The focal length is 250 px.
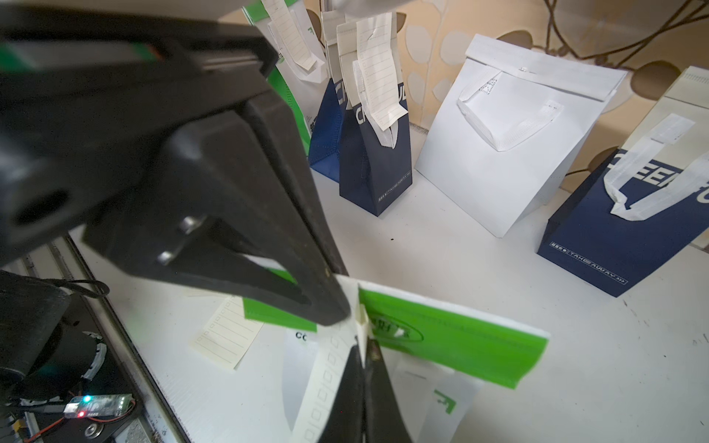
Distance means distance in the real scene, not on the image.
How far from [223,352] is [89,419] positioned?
4.89 inches

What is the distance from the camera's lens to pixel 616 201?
34.2 centimetres

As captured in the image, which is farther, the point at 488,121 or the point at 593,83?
the point at 488,121

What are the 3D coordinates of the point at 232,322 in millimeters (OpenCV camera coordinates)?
(-178, 138, 345)

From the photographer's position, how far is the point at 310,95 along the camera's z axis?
0.504 meters

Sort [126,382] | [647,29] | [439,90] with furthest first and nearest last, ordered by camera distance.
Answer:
[439,90] → [647,29] → [126,382]

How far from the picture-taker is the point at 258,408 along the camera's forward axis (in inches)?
11.24

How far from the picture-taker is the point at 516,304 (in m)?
0.378

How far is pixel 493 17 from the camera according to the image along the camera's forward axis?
1.629 feet

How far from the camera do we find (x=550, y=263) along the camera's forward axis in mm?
427

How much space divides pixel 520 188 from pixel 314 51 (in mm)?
483

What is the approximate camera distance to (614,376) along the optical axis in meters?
0.319

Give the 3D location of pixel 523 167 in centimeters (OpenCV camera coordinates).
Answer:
(26.1, -7.3, 39.7)

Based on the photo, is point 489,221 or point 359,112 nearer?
point 359,112

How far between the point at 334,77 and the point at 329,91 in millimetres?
44

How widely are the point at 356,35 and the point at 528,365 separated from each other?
1.211 feet

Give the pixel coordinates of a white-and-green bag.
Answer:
(452, 342)

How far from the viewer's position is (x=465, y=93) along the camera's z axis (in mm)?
455
